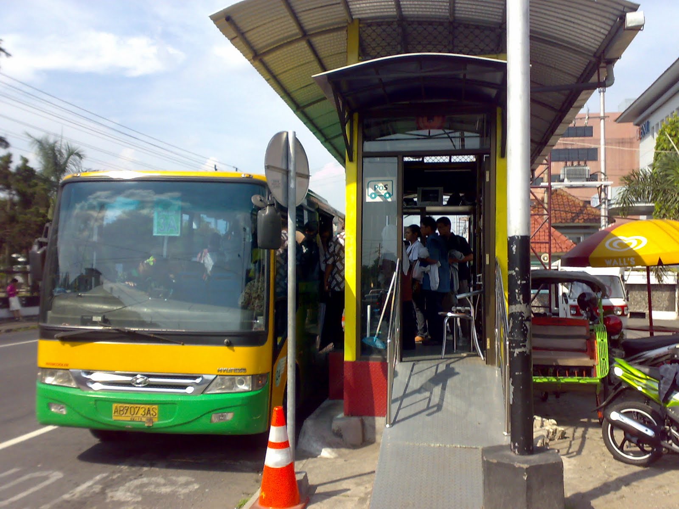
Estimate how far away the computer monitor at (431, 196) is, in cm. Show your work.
Edges: (417, 196), (443, 196)
True span ≈ 39.5 cm
Apparent span = 443 − 417 = 26 px
Focal length ≈ 620 px
Distance = focal length × true span ÷ apparent span = 620 × 39.5 ÷ 26 = 941.9 cm
